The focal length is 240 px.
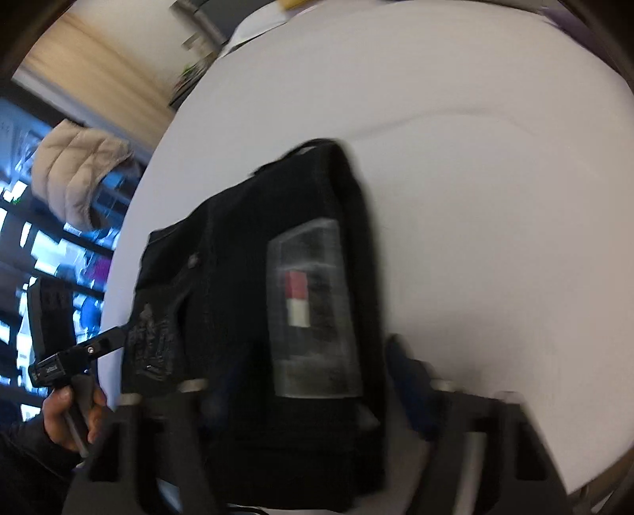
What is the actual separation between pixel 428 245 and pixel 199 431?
0.133m

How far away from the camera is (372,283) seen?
122 mm

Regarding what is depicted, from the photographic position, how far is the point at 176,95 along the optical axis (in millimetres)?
1238

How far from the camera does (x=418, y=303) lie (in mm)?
116

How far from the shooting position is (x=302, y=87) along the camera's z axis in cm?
26.8

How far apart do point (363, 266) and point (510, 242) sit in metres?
0.085

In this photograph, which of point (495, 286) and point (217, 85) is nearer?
point (495, 286)

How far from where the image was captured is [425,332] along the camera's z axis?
110mm

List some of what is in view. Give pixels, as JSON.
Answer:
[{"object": "jeans", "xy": [237, 297]}, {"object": "beige jacket", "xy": [75, 166]}]

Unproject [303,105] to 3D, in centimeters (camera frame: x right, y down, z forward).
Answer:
(-1.8, -19.9, 24.5)

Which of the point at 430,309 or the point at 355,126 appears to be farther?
the point at 355,126

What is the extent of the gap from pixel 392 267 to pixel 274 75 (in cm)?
42.9

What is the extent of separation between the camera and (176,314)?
0.181 meters

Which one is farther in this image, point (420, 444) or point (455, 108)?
point (455, 108)

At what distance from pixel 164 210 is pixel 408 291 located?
0.389 meters

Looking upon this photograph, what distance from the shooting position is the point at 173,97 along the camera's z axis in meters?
1.272

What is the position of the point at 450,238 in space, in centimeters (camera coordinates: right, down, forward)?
(7.2, -1.7, 11.8)

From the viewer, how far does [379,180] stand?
0.498ft
